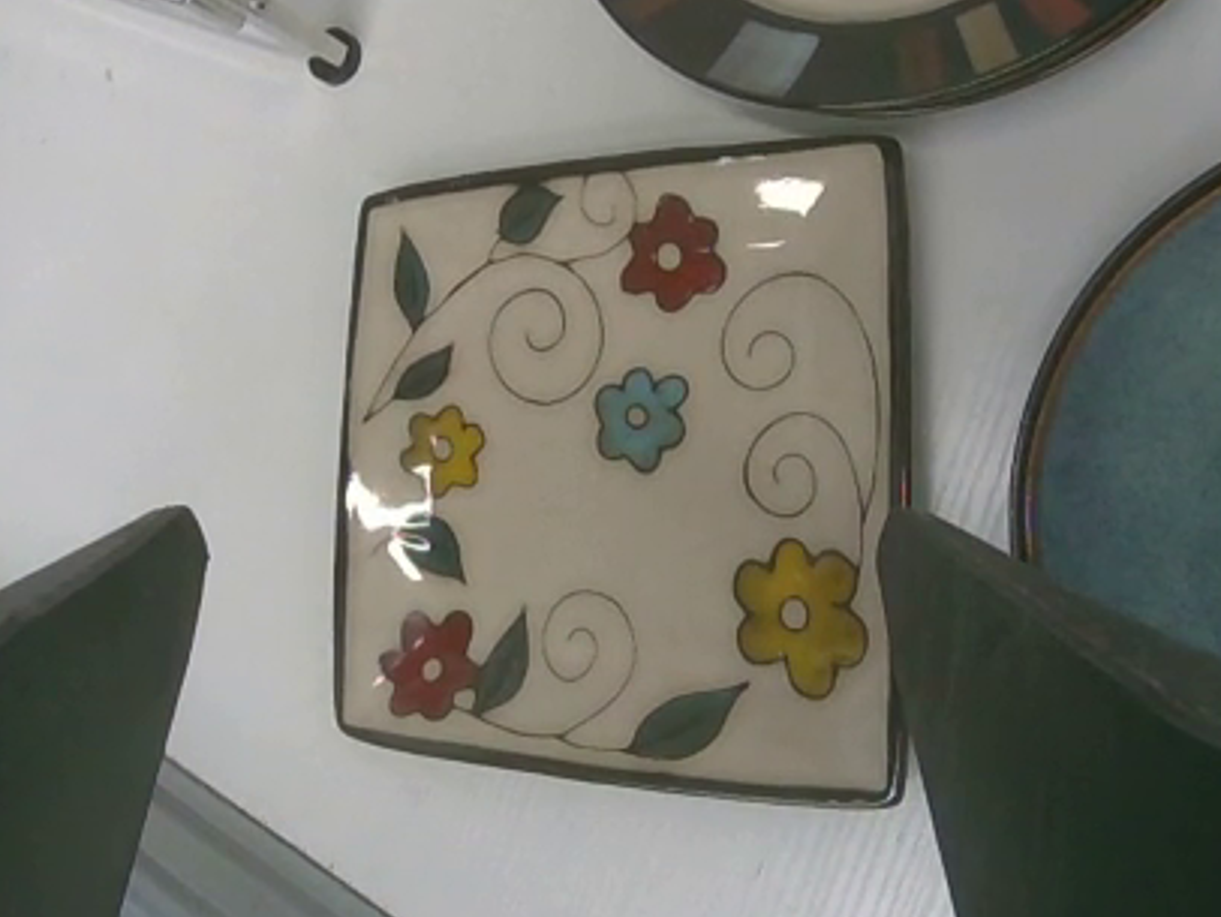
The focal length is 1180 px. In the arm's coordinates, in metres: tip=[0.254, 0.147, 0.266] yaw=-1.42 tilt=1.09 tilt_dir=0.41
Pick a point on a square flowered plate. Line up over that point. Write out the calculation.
Square flowered plate: at (630, 371)
Where the gripper would land: (894, 562)
Gap right in the image ~ -0.089 m
Gap up in the image ~ 0.069 m
Image right, in the arm's axes = (cos(yaw), sin(yaw)) = (cos(-1.42), sin(-1.42)) = (0.150, -0.989)
Image up, in the arm's axes = (-sin(yaw), cos(yaw)) = (0.989, 0.150)
Move = gap right * image right + gap up * image up = -0.089 * (0.150, -0.989) + 0.069 * (0.989, 0.150) = (0.055, 0.098) m
Target = tip + move = (0.254, 0.147) + (0.055, 0.098) = (0.309, 0.245) m
Distance to move = sqrt(0.055**2 + 0.098**2) = 0.112 m
Lined up before moving (within 0.02 m)? 0.112 >= 0.02, so no
